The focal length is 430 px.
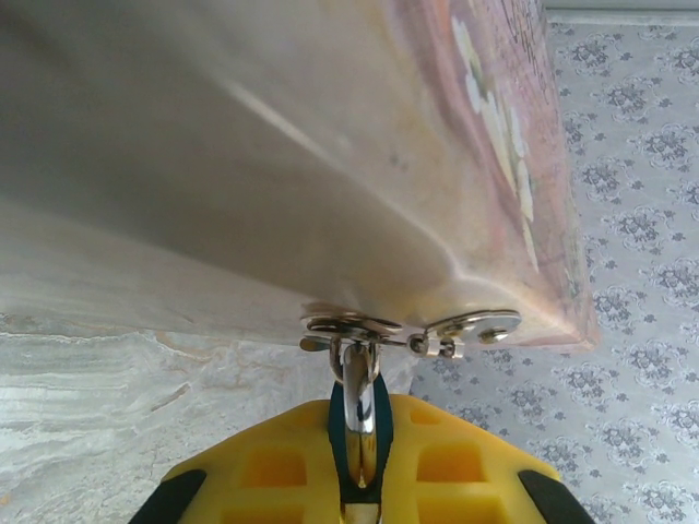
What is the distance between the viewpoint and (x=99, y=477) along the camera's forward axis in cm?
21.0

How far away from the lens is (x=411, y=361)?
2.004ft

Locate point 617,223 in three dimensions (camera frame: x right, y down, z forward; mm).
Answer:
(371, -53, 583)

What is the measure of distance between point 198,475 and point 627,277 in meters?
0.648

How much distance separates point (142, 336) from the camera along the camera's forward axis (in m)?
0.207

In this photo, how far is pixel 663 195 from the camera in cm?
56.1

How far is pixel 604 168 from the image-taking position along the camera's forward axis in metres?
0.595

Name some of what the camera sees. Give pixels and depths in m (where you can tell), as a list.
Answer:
- blue padlock (371, 438): 0.071 m
- pink box (329, 164)

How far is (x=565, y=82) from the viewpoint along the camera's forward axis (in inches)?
24.73

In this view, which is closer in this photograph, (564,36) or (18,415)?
(18,415)

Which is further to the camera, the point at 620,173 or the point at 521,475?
the point at 620,173

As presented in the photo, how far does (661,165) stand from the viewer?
565 mm

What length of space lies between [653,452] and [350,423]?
65.3 cm

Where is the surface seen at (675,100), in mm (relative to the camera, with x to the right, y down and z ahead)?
(437, -214, 564)

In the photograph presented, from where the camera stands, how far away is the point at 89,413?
0.195 meters

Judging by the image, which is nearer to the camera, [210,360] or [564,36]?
[210,360]

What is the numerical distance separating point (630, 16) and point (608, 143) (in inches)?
6.84

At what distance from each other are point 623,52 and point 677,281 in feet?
1.065
